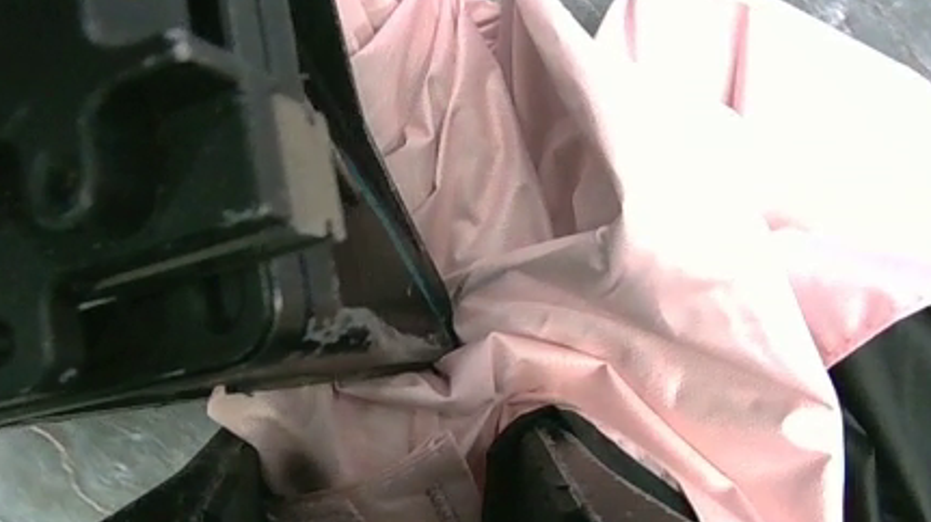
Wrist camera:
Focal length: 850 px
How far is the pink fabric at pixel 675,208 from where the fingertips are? The gap is 2.3 inches.
